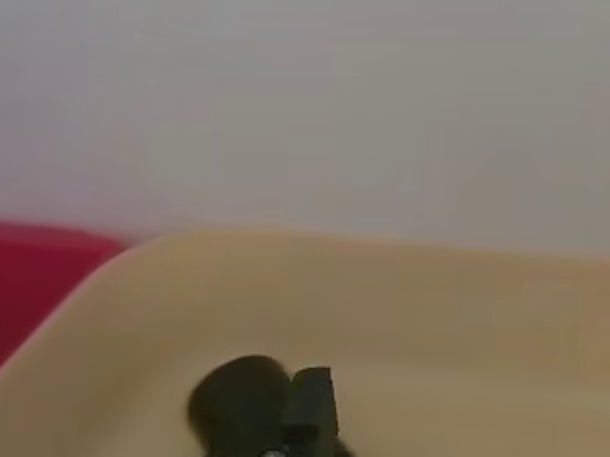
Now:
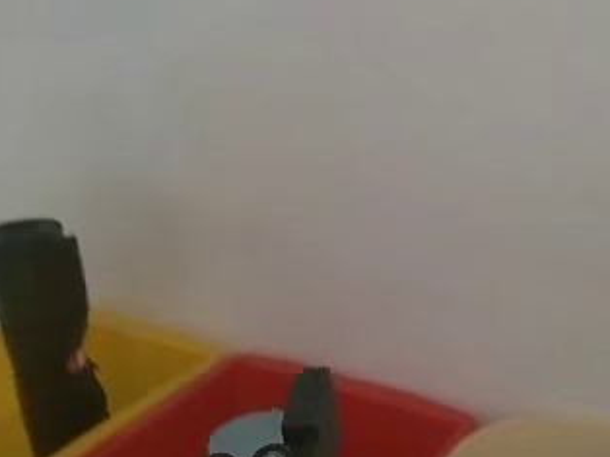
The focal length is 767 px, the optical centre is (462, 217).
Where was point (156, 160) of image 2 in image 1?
out of view
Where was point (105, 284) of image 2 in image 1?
out of view
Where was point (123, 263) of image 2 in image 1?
out of view
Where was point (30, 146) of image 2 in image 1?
out of view
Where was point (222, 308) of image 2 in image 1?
out of view
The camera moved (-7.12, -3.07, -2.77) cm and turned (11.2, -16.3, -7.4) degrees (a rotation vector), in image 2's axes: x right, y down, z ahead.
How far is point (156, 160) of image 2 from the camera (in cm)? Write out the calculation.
Match in image 1: out of view, so can't triangulate
Estimated depth ≈ 52.6 cm
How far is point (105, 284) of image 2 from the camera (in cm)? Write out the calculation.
Match in image 1: out of view, so can't triangulate
Estimated depth ≈ 61.5 cm
